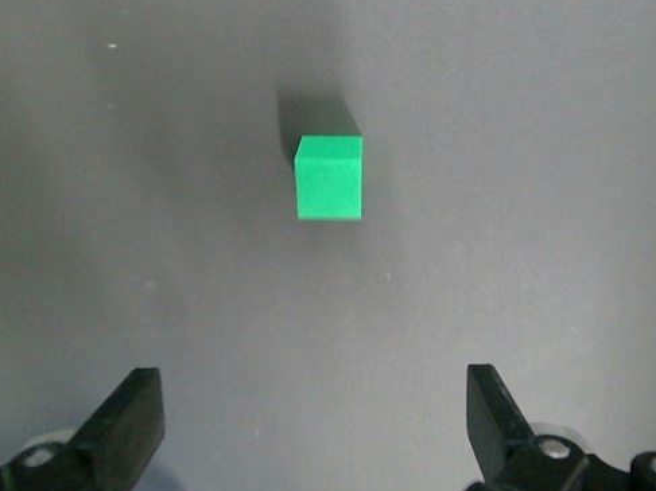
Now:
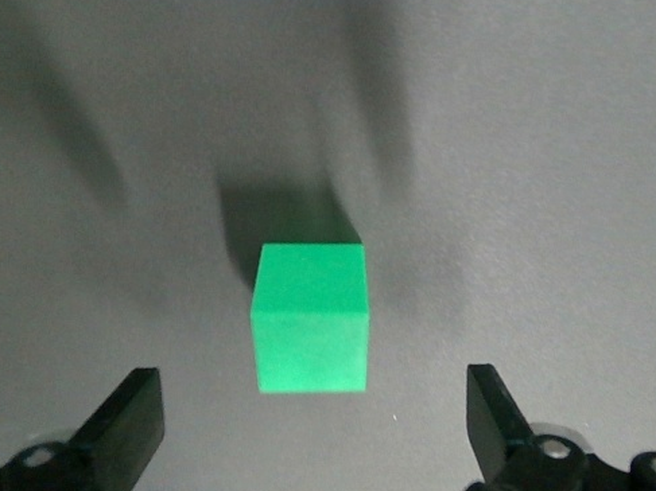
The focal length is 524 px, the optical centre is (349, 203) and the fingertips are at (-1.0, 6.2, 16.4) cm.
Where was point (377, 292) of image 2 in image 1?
[372, 170]
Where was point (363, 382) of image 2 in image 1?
[359, 211]
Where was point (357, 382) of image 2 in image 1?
[356, 209]
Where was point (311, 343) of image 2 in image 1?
[329, 181]
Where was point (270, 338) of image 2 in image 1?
[305, 178]
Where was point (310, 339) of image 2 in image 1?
[328, 179]
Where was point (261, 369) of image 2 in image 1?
[299, 200]
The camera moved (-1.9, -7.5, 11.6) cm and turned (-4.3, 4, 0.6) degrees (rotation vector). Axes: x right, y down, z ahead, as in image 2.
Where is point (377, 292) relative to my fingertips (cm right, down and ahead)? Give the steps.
Match in image 1: (372, 170)
Lens distortion: small
Without the rotation = (372, 170) rotated by (4.3, -4, -0.6) degrees = (335, 130)
Disparity in y = 130 - 292 = -162 px
Pixels from centre = 130 - 203 = -73 px
Depth = (focal length · move down - pixels from centre · move ahead) / disparity = (524 · (-7.5) - (-73) · 11.6) / (-162) = (-3930 - (-846.8)) / (-162) = -3083.2 / (-162) = 19.0 cm
Right of the camera = (x - centre x) · depth / focal length = (377 - 349) · 19.0 / 524 = 1.0 cm
Down from the camera = (y - centre y) · depth / focal length = (292 - 203) · 19.0 / 524 = 3.2 cm
Offset = (right, down, depth) - fingertips = (1.0, 3.2, 19.0) - (-1.0, 6.2, 16.4) = (2.0, -3.0, 2.6) cm
Would the fingertips close on that exact spot? no
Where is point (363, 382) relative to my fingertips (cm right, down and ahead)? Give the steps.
Match in image 1: (359, 211)
Lens distortion: small
Without the rotation = (359, 211) rotated by (4.3, -4, -0.6) degrees = (322, 172)
Disparity in y = 172 - 382 = -210 px
Pixels from centre = 172 - 203 = -31 px
Depth = (focal length · move down - pixels from centre · move ahead) / disparity = (524 · (-7.5) - (-31) · 11.6) / (-210) = (-3930 - (-359.6)) / (-210) = -3570.4 / (-210) = 17.0 cm
Right of the camera = (x - centre x) · depth / focal length = (363 - 349) · 17.0 / 524 = 0.5 cm
Down from the camera = (y - centre y) · depth / focal length = (382 - 203) · 17.0 / 524 = 5.8 cm
Offset = (right, down, depth) - fingertips = (0.5, 5.8, 17.0) - (-1.0, 6.2, 16.4) = (1.5, -0.4, 0.6) cm
Would the fingertips close on that exact spot? maybe
